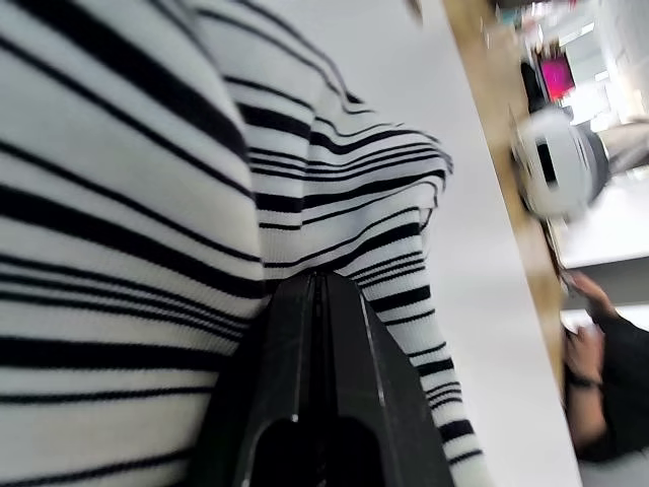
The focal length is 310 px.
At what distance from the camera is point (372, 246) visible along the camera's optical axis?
0.336ft

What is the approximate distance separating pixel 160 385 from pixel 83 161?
4.7 centimetres

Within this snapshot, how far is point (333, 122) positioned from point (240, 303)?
70 mm

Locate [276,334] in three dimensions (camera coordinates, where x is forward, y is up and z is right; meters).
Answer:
(0.067, -0.016, -0.011)

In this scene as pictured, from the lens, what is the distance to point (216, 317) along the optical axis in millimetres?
73

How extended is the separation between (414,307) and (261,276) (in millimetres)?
52

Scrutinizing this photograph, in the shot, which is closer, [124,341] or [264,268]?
[124,341]

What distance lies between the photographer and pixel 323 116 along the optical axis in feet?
0.342

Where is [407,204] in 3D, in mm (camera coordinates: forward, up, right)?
(105, 19, 28)

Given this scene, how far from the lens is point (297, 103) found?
92 mm

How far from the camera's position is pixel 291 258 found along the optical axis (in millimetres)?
96

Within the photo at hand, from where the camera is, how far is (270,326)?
7.0 centimetres

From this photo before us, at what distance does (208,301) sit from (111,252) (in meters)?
0.022

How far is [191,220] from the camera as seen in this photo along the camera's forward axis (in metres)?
0.068

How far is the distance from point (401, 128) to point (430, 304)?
0.066m

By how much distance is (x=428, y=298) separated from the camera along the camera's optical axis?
0.103 meters

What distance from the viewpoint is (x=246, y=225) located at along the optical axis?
0.076 meters

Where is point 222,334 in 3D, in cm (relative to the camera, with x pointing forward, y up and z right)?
(7.3, -1.7, -2.5)

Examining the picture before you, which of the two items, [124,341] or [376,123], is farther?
[376,123]

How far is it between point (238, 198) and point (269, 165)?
1.9cm

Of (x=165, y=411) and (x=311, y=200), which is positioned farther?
(x=311, y=200)
